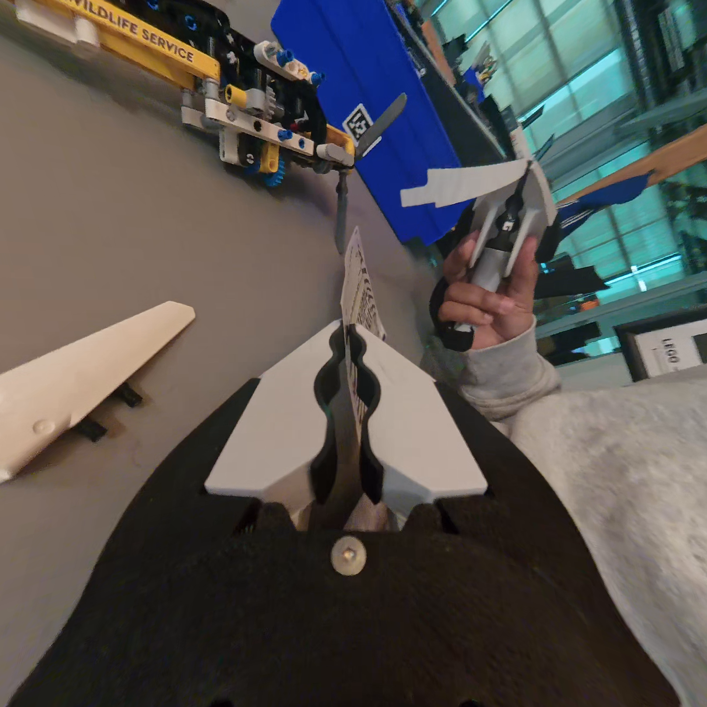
### How far back from the lens is point (279, 446)?
7 cm.

### How far back from the lens is point (656, 40)?
381 cm.

### How far back from the lens is point (607, 116)?
470 cm.

### How far back from the lens is point (127, 301)?
12 cm.

